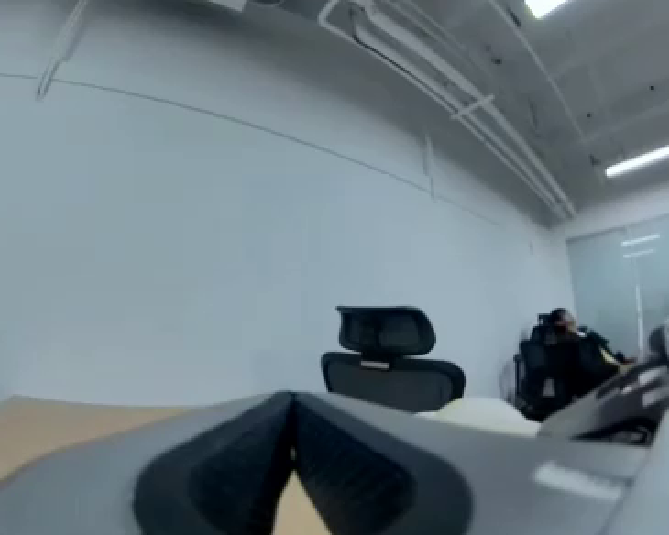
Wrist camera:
Prompt: Less than 1 meter between the lens and pixel 376,68?
(A) No
(B) Yes
Response: (A) No

Prompt: Camera-to-pixel 394,48 range?
(A) 1.55 meters
(B) 2.94 meters
(C) 0.82 meters
(D) 0.44 meters
Response: (A) 1.55 meters

Prompt: How far does pixel 169,174 lie from the point of view of this shot?
(A) 1.85 meters
(B) 5.89 meters
(C) 1.04 meters
(D) 3.30 meters
Response: (C) 1.04 meters

Prompt: nearer the camera? pixel 90,171 or pixel 490,262
(A) pixel 490,262
(B) pixel 90,171
Response: (B) pixel 90,171

Prompt: When you look at this picture and think about how far things are from the camera, which would you say is nearer, pixel 253,48 or pixel 297,48?
(A) pixel 297,48
(B) pixel 253,48
Response: (B) pixel 253,48

Prompt: What's the length of the vector from pixel 490,262 to pixel 376,68?
(A) 1.47 meters
(B) 1.00 meters
(C) 2.16 meters
Response: (C) 2.16 meters

